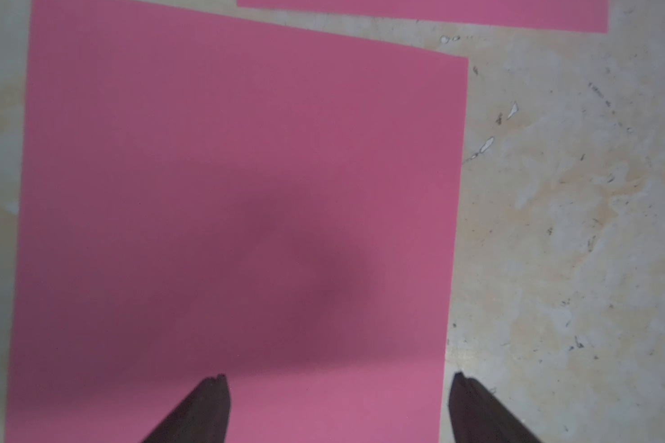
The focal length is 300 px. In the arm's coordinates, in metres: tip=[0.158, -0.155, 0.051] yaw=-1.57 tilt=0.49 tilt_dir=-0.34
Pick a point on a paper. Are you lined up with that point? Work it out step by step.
Paper: pixel (244, 158)
Where the gripper would land: (311, 330)
Error right in the image ~ -0.029 m
Error up in the image ~ 0.072 m
Image right, in the arm's axes = (cos(yaw), sin(yaw)) = (cos(-1.57), sin(-1.57)) = (0.001, -1.000)
Image up, in the arm's axes = (-sin(yaw), cos(yaw)) = (1.000, 0.001)
Move = error right * image right + error up * image up = -0.029 * (0.001, -1.000) + 0.072 * (1.000, 0.001) = (0.072, 0.029) m
Target = tip + move = (0.158, -0.155) + (0.072, 0.029) = (0.230, -0.126) m
Length of the move = sqrt(0.072**2 + 0.029**2) = 0.078 m
Lined up (within 0.02 m)? 0.078 >= 0.02, so no
